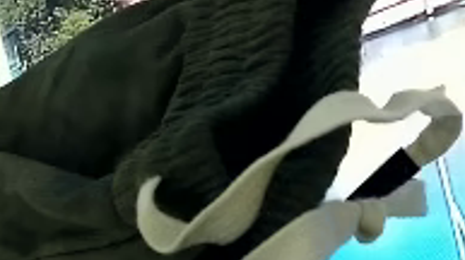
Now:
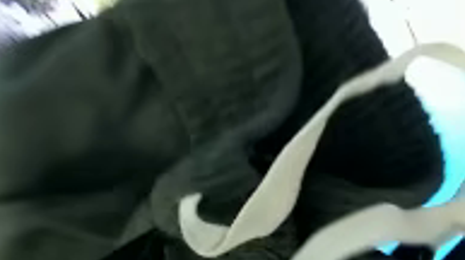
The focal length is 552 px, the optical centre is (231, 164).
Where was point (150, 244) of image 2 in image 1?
on the gripper
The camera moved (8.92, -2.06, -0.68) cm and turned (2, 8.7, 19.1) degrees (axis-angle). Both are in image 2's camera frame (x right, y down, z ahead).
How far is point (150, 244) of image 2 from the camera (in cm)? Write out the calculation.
Same point in image 1: it moves with the camera, so can't triangulate
Depth ≈ 17.6 cm
